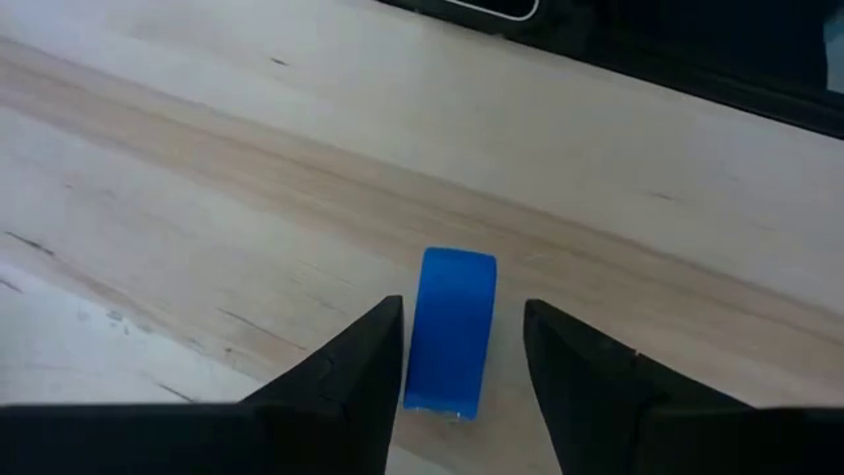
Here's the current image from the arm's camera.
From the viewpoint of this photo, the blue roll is 103 mm away.
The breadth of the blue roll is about 18 mm.
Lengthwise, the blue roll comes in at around 39 mm.
